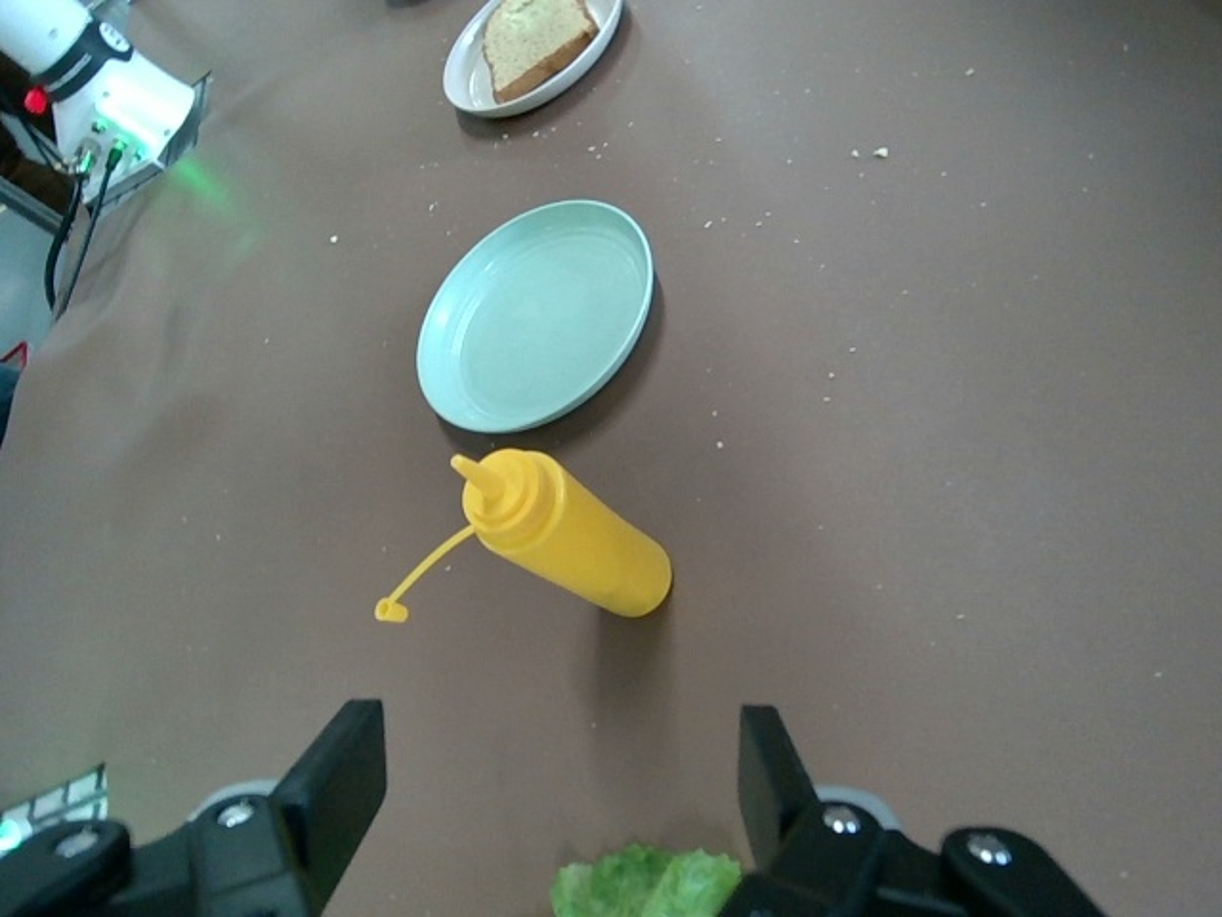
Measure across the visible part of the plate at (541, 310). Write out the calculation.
Real size ≈ 19.7 cm
Edges: (439, 415), (632, 221)
Size in the image = √((632 - 439)² + (415 - 221)²) = 274 px
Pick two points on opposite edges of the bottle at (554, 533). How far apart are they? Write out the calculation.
Real size ≈ 4.5 cm
Edges: (526, 569), (589, 492)
Size in the image = √((589 - 526)² + (569 - 492)²) = 99 px
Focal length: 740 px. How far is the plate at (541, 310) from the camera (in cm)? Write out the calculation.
Distance from the camera = focal length × real size / size in the image = 740 × 19.7 / 274 = 53.2 cm
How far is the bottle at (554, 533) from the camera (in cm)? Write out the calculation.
Distance from the camera = focal length × real size / size in the image = 740 × 4.5 / 99 = 33.6 cm
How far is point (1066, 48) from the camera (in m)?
0.46
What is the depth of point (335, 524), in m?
0.57
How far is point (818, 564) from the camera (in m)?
0.39
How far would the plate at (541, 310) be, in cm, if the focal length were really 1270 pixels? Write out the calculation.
Distance from the camera = focal length × real size / size in the image = 1270 × 19.7 / 274 = 91.3 cm
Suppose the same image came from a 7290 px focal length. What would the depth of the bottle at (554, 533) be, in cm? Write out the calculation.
Distance from the camera = focal length × real size / size in the image = 7290 × 4.5 / 99 = 331.4 cm
